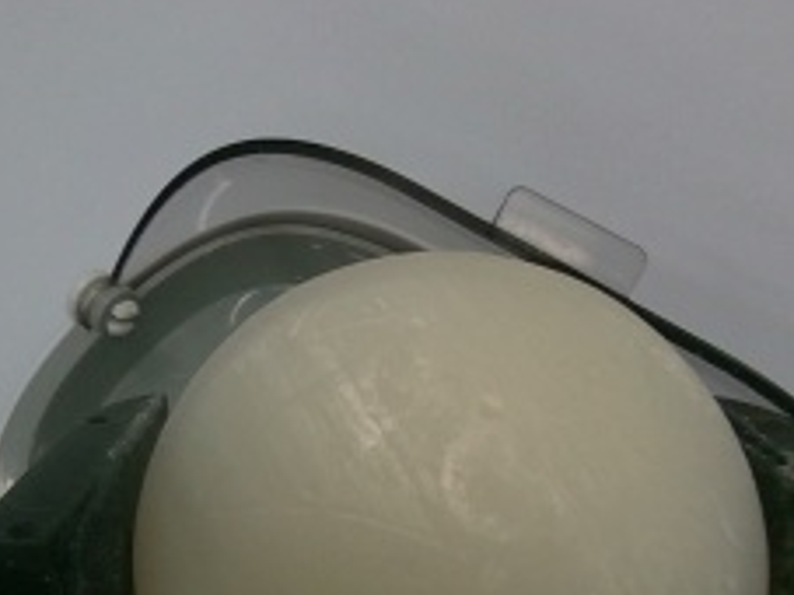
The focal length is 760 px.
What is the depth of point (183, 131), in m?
0.194
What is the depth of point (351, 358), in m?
0.076
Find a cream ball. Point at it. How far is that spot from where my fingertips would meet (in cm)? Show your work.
Where the fingertips would meet: at (426, 449), depth ≈ 11.2 cm
Cream ball: at (449, 547), depth ≈ 7.0 cm
Forward = object depth − fingertip depth = 7.0 − 11.2 = -4.2 cm
Right of the fingertips ≈ -0.1 cm
Down from the fingertips ≈ 0.7 cm
Distance = √(forward² + right² + down²) = √((-4.2)² + (-0.1)² + 0.7²) = 4.3 cm
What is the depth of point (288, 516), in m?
0.074
